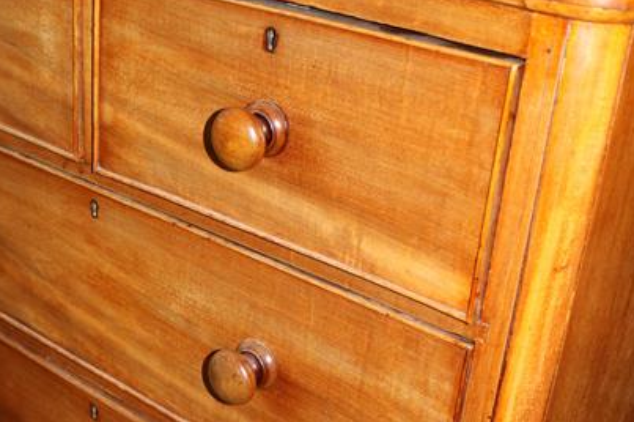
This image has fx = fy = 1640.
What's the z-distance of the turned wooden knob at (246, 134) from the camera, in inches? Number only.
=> 58.4
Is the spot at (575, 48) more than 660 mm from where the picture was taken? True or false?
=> true
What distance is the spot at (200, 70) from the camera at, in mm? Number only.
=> 1564
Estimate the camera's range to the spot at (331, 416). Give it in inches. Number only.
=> 63.0
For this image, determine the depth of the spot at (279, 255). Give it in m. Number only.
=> 1.577
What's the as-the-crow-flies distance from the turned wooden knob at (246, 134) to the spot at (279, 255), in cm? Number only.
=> 14.2
